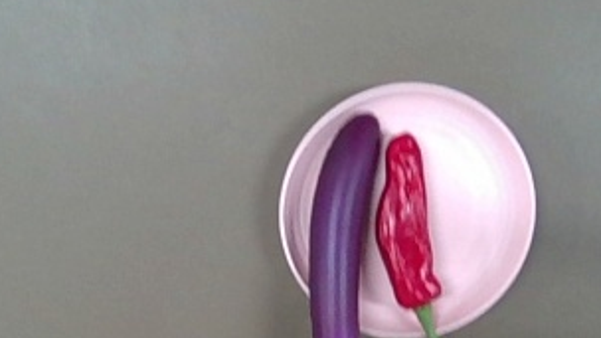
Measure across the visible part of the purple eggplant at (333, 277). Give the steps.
Real span ~ 3.7 cm
Edge pixels: (310, 276), (359, 280)
Span in the image = sqrt((359 - 310)**2 + (280 - 276)**2) = 49 px
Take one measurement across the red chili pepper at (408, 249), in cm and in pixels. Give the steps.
Real span ~ 3.7 cm
Edge pixels: (382, 256), (430, 245)
Span in the image = sqrt((430 - 382)**2 + (256 - 245)**2) = 49 px
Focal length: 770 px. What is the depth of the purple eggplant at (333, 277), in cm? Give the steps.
Depth = focal length * real span / span in the image = 770 * 3.7 / 49 = 58.1 cm
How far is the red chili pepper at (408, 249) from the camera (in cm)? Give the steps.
Depth = focal length * real span / span in the image = 770 * 3.7 / 49 = 58.1 cm
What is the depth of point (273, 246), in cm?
62.8
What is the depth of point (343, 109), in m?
0.58
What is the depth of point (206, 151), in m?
0.61
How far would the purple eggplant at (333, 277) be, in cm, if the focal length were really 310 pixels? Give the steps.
Depth = focal length * real span / span in the image = 310 * 3.7 / 49 = 23.4 cm
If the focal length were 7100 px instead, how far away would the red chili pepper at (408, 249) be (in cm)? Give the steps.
Depth = focal length * real span / span in the image = 7100 * 3.7 / 49 = 536.1 cm
